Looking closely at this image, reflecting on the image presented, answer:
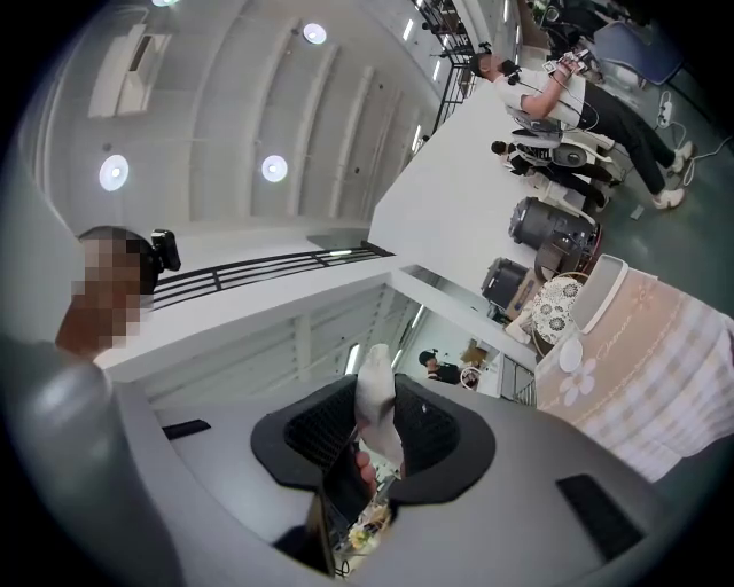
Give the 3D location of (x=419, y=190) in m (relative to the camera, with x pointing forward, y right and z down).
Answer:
(2.703, 0.831, -1.747)

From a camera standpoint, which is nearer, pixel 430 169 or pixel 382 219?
pixel 430 169

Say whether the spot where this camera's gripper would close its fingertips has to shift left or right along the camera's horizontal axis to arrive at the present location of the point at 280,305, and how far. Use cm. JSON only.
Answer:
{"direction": "left", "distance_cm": 70.8}

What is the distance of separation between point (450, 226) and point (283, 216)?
4.07 metres

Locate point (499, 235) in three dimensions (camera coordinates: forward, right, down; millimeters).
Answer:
(2109, 1854, -810)

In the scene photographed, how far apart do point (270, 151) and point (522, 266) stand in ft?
17.35

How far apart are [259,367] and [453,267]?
3070 millimetres

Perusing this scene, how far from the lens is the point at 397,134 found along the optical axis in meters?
5.22

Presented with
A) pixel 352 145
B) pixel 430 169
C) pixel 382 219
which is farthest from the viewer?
pixel 352 145

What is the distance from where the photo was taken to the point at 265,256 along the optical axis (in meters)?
2.52

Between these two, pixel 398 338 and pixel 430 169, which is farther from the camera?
pixel 398 338

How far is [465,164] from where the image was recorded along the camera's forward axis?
212.7cm

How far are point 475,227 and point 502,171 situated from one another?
0.95 meters

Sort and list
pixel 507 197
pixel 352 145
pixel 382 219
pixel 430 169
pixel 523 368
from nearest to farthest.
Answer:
pixel 523 368, pixel 507 197, pixel 430 169, pixel 382 219, pixel 352 145

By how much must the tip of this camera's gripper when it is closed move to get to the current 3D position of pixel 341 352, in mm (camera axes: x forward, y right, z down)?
(2553, -472, 924)

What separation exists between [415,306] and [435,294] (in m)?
2.82

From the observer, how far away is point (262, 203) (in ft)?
11.77

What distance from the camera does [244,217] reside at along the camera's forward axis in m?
3.36

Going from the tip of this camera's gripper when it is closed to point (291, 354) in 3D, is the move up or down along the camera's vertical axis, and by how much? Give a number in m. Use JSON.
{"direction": "down", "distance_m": 0.744}

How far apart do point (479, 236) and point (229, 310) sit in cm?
309.0

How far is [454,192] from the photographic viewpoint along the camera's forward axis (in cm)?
234.7

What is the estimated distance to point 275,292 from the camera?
136.3 cm

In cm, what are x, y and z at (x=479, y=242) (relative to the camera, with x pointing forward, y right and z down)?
(231.3, 163.8, -74.0)

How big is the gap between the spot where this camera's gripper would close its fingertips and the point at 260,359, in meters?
2.09

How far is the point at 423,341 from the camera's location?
20.307ft

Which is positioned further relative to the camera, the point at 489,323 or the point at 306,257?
the point at 306,257

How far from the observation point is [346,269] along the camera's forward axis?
2088 mm
